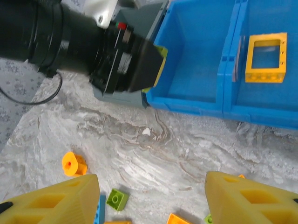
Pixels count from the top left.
[request] What's the left-right separation from the fingertips to the small green brick located at (117, 199)? In mm, please. Roughly is fine. Just the number. Positive means right.
[reply] -63
[request] Estimate depth: the small green brick located at (117, 199). In mm, please. Roughly is fine. Just the number.
[reply] 350
[request] Point the gripper at the small green brick located at (117, 199): going by the camera picture, up or down?
[reply] down
